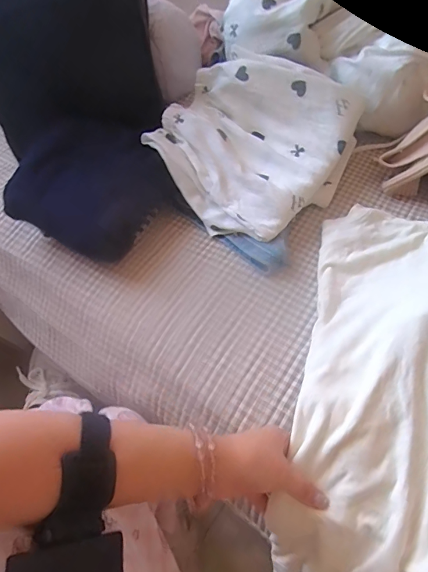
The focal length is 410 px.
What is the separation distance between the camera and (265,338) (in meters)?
0.47

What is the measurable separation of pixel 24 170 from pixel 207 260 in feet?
0.94

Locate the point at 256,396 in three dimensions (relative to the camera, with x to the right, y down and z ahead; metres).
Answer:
(0.046, 0.119, 0.436)

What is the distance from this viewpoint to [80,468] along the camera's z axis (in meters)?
0.26

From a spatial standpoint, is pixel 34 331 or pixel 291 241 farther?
pixel 34 331

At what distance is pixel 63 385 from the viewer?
2.425 feet

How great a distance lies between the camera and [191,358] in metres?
0.47

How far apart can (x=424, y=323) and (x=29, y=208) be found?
50.8cm

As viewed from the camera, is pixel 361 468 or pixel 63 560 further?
pixel 361 468

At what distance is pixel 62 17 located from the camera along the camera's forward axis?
1.953ft

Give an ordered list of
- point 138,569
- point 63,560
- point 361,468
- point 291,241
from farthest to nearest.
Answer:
point 291,241 → point 361,468 → point 138,569 → point 63,560

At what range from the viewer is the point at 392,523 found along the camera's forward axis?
34.9 cm

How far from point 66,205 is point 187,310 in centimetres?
23.5

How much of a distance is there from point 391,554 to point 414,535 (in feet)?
0.08

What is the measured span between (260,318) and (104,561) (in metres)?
0.29

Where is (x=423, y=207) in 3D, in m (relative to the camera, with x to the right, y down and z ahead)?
(0.291, -0.109, 0.566)

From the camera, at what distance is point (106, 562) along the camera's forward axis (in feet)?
0.87

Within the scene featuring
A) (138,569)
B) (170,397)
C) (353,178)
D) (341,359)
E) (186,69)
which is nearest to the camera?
(138,569)

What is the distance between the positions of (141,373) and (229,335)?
4.77 inches

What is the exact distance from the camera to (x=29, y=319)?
2.081 feet

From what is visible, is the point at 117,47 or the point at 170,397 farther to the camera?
the point at 117,47

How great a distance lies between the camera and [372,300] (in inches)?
18.25

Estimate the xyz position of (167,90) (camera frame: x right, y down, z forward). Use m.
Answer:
(-0.083, -0.350, 0.732)
